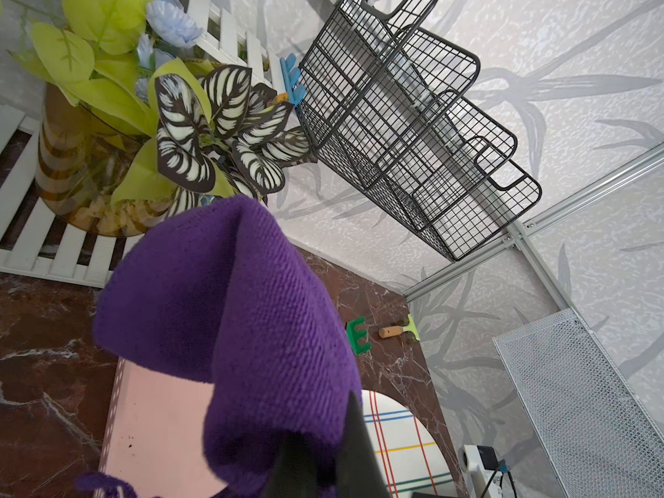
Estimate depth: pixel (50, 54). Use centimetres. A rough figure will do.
17
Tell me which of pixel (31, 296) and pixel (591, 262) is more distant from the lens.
pixel (591, 262)
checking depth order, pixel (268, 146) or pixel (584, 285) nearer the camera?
pixel (268, 146)
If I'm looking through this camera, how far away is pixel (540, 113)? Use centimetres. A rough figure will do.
55
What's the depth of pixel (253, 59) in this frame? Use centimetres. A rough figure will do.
31
